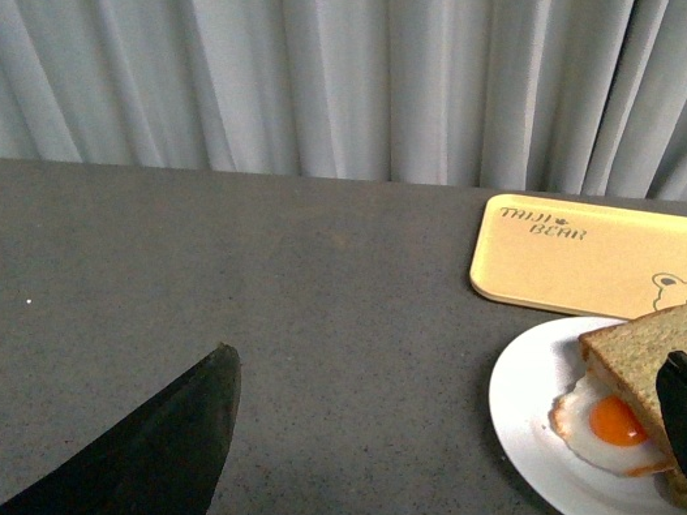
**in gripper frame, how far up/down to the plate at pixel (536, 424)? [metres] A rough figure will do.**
Down 0.23 metres

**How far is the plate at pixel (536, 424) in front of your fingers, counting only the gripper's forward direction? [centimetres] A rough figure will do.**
19 centimetres

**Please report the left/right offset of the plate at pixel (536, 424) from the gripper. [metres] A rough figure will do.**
Right 0.09 metres

